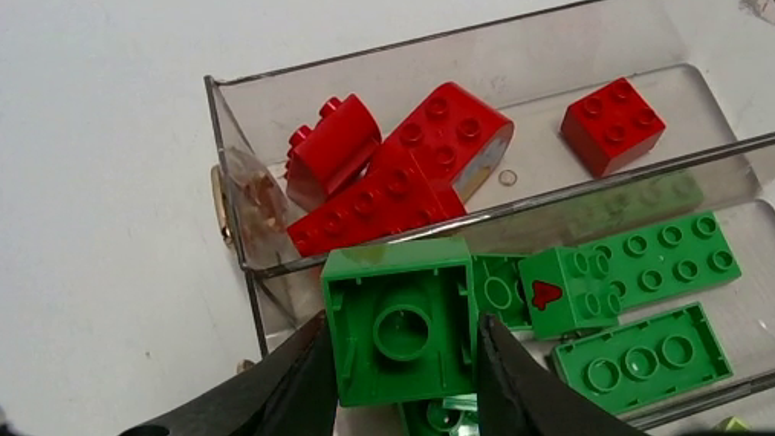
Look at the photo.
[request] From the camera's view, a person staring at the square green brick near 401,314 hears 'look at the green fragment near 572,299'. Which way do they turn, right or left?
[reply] right
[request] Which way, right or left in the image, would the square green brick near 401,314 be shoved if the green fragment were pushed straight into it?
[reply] left
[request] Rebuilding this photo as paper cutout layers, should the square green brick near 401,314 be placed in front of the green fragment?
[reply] yes
